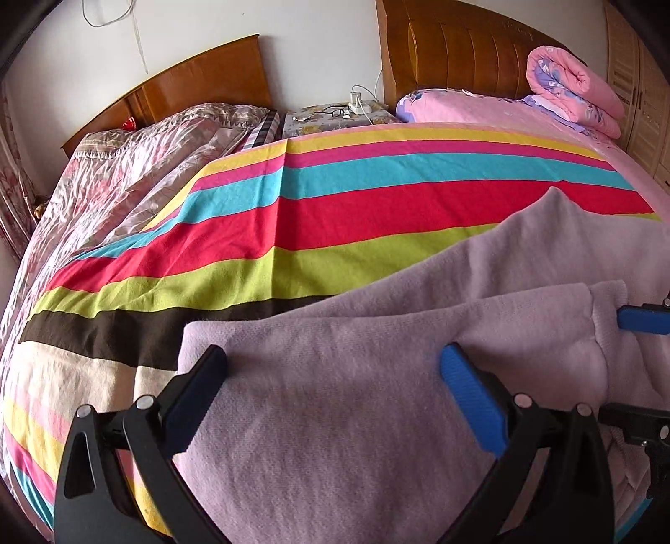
What is the depth value of point (x=394, y=91)? Use cm. Tell me briefly. Point (x=394, y=91) has a depth from the camera of 104.2 cm.
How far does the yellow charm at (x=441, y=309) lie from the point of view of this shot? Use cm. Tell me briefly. I can't spot any yellow charm.
is there a nightstand here yes
Point to a pink floral quilt. (x=147, y=159)
How far is point (x=221, y=465) from me, looking through this camera? Use cm. Tell me briefly. Point (x=221, y=465) has a depth from the camera of 7.7 cm.
